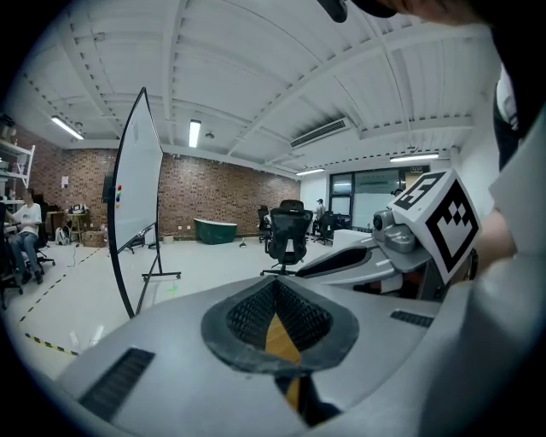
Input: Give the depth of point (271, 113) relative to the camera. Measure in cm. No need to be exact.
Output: 193 centimeters.
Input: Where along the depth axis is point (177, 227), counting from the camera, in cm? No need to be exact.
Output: 310 centimeters.
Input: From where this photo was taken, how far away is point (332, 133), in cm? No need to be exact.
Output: 208 centimeters.
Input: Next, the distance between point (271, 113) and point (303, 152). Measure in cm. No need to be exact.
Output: 183 centimeters.
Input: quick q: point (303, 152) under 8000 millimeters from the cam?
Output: Yes.
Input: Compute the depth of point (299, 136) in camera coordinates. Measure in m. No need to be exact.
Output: 2.90 meters.
